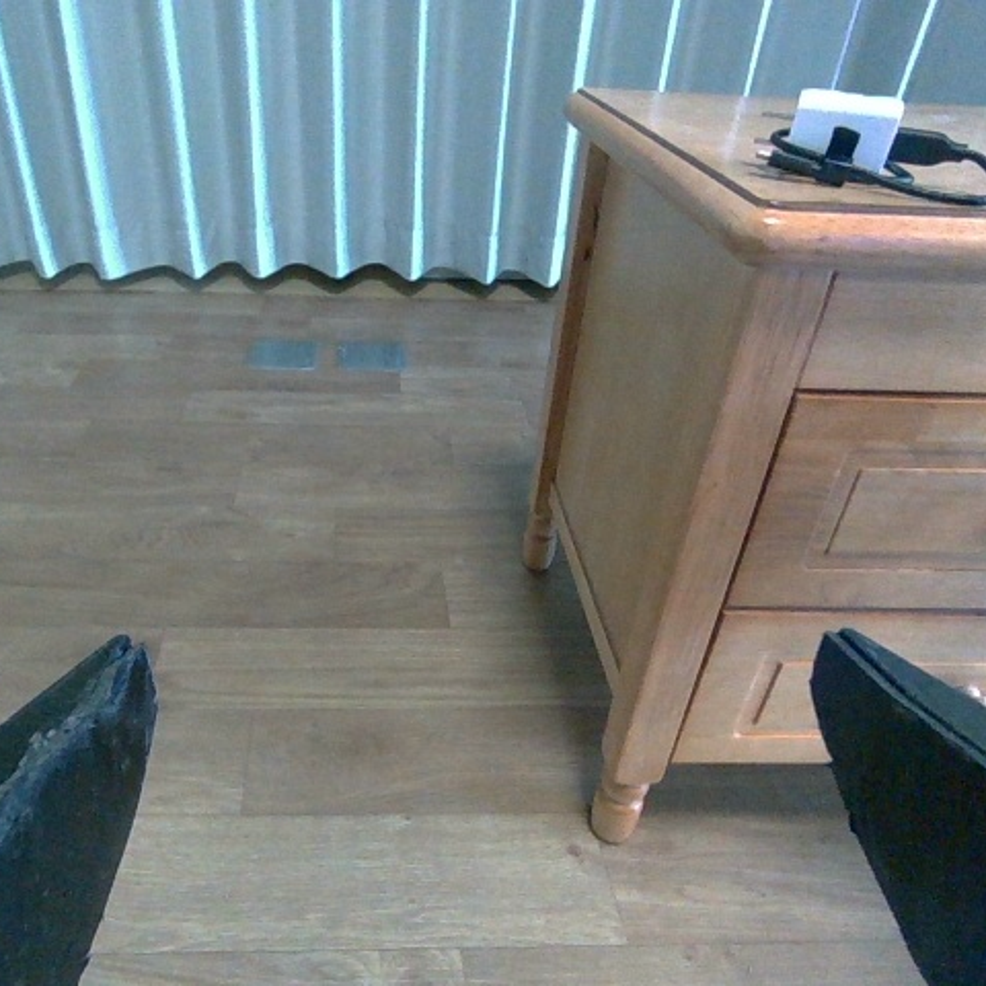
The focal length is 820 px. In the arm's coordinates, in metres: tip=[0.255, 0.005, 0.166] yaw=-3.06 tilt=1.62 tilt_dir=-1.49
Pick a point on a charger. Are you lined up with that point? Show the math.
Charger: at (847, 128)
Going straight down, the gripper lands: below the image
Error right in the image: about 0.209 m
Error up in the image: about 0.348 m
Image right, in the arm's axes = (cos(yaw), sin(yaw)) = (cos(-3.06), sin(-3.06)) = (-0.997, -0.082)
Image up, in the arm's axes = (-sin(yaw), cos(yaw)) = (0.082, -0.997)
Move = error right * image right + error up * image up = 0.209 * (-0.997, -0.082) + 0.348 * (0.082, -0.997) = (-0.180, -0.364) m
Target = tip + move = (0.255, 0.005) + (-0.180, -0.364) = (0.075, -0.359) m
Length of the move = sqrt((-0.180)^2 + (-0.364)^2) = 0.406 m
Lined up (within 0.02 m)? 0.406 >= 0.02, so no
